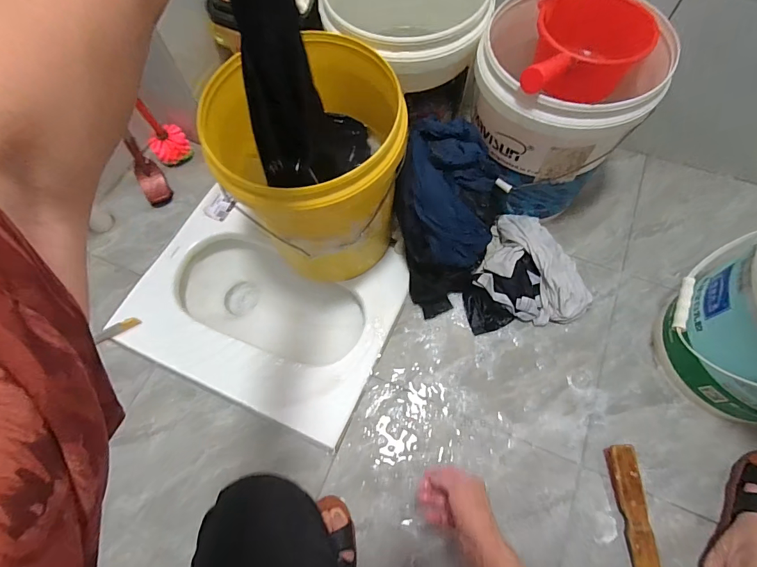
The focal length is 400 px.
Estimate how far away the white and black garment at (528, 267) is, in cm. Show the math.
Edges: (464, 300), (592, 300)
Actual size ≈ 25.8 cm
Apparent size = 592 − 464 = 128 px
Distance = focal length × actual size / apparent size = 400 × 25.8 / 128 = 80.6 cm
